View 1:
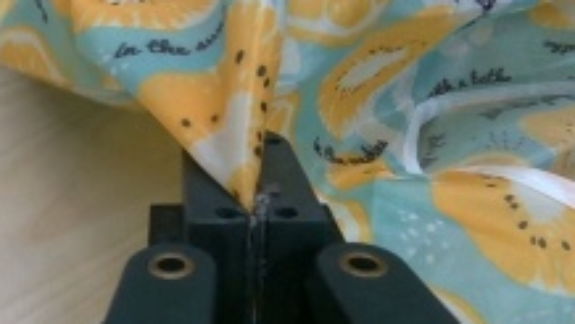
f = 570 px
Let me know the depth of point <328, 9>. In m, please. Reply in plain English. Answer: It's roughly 0.141 meters from the lens.
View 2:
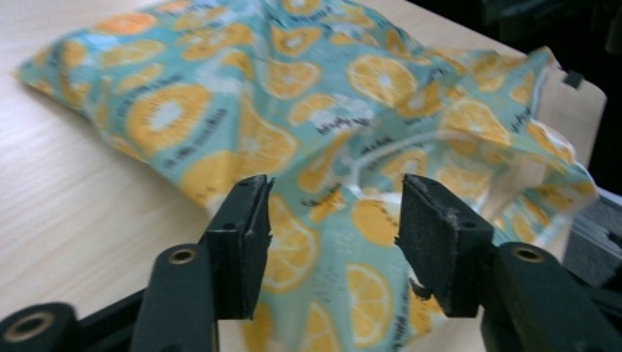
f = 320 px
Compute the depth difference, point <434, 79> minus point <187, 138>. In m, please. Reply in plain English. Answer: 0.058 meters behind.
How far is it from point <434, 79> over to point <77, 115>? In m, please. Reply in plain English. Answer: I'd say 0.278 meters.
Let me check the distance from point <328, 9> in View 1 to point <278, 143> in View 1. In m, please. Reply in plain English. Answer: Just about 0.043 meters.
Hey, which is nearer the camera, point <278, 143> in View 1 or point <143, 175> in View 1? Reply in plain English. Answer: Point <278, 143> in View 1 is closest.
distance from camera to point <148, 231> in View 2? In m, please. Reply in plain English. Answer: That's 0.199 meters.
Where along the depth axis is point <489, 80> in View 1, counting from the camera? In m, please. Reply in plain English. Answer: Approximately 0.208 meters.
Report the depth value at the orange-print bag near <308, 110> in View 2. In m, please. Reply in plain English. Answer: Close to 0.204 meters.
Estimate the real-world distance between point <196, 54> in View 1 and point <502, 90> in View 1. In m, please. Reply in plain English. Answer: Approximately 0.131 meters.
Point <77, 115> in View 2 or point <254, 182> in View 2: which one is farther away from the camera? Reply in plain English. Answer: Point <77, 115> in View 2 is farther.
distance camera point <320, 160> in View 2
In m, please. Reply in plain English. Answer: Approximately 0.189 meters.
